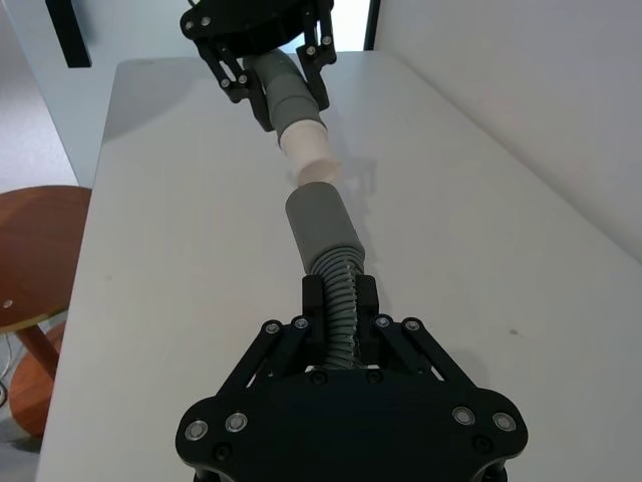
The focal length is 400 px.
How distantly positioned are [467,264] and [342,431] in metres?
0.306

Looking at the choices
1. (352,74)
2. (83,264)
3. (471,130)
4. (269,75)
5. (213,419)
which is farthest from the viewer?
(352,74)

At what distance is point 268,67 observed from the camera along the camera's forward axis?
28.1 cm

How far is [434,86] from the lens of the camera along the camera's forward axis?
0.702 m

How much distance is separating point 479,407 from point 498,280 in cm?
28.0

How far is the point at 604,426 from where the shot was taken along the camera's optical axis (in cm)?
26.3

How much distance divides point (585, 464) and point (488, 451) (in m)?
0.205

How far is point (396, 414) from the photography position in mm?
108

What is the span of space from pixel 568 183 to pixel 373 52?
501 mm

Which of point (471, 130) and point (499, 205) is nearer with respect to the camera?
point (499, 205)

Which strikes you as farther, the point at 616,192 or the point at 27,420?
the point at 27,420

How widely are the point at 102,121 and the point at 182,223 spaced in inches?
24.81

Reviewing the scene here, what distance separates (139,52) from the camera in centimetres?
77.7

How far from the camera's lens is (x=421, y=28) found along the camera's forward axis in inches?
28.12

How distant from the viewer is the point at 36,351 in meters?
0.784

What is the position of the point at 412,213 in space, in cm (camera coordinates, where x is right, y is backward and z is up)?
(9.8, -43.0, 3.0)

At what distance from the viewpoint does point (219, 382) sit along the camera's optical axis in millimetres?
271

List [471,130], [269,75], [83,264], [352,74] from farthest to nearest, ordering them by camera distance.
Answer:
[352,74] → [471,130] → [83,264] → [269,75]

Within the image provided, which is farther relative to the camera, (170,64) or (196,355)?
(170,64)

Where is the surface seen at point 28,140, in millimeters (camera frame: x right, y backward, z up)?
(-1432, -1897, 489)

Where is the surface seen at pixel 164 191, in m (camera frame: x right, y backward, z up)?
(-0.173, -0.427, 0.054)

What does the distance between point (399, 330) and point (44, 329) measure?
136.1 cm

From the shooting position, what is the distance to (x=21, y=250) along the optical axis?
2.522 ft
